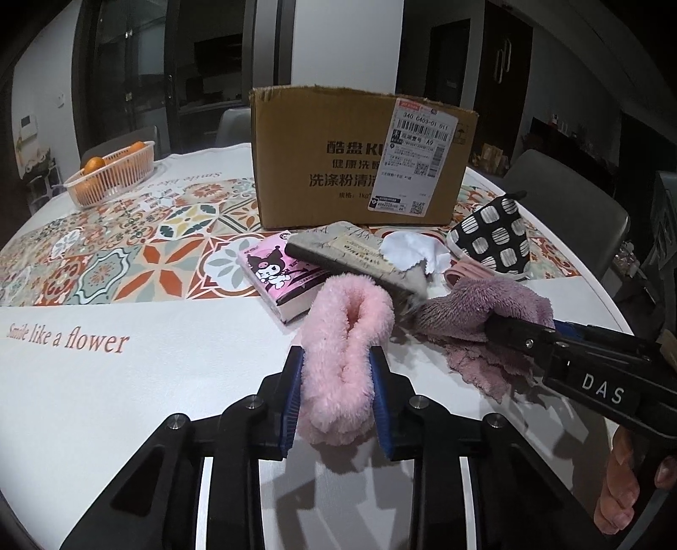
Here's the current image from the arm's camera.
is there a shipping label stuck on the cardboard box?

yes, there's a white label on the front of the box.

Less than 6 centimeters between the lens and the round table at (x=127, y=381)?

No.

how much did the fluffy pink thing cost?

can't tell from the photo.

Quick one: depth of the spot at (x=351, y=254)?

Approximately 16.8 centimeters.

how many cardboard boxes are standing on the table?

there is one cardboard box on the table.

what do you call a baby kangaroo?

a baby kangaroo is called a joey.

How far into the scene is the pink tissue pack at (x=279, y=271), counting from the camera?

The camera is 18.1 centimeters from the pink tissue pack at (x=279, y=271).

